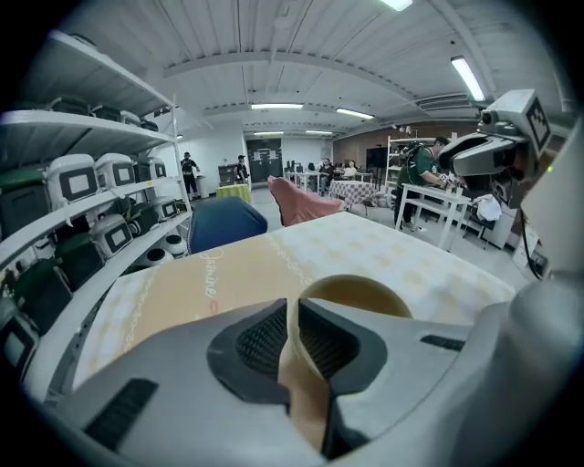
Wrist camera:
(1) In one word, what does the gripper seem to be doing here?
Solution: Grasping
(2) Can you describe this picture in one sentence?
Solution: A wide-angle view from a robot gripper shows its jaws closed on a tan, rounded item over a table with a checked cloth, in a large room with chairs, shelves of equipment and a few people in the background.
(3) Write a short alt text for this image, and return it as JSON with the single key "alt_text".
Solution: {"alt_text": "Fisheye view of a robot gripper holding a tan item above a cloth-covered table in a busy workspace"}
(4) What is the depth value of the spot at pixel (387, 144) (centimeters)?
Solution: 364.0 cm
